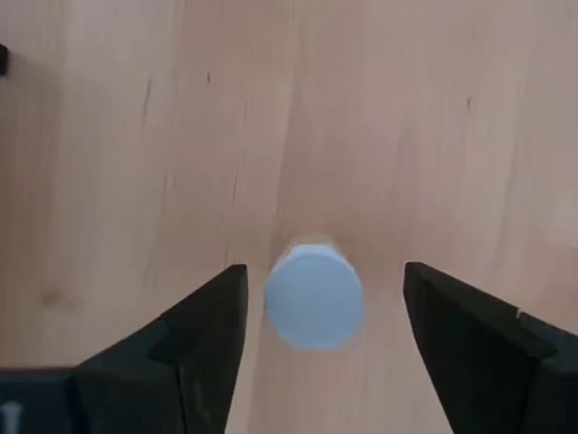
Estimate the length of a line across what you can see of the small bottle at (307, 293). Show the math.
Actual span ≈ 2.5 cm
Edge pixels: (265, 293), (363, 293)
Span in pixels = 363 - 265 = 98 px
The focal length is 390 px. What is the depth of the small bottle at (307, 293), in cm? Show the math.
Distance = focal length · actual span / span in pixels = 390 · 2.5 / 98 = 9.9 cm
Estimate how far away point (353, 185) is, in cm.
16.2
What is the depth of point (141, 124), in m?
0.163
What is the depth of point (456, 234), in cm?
16.2
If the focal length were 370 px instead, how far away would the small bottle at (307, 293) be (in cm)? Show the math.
Distance = focal length · actual span / span in pixels = 370 · 2.5 / 98 = 9.4 cm
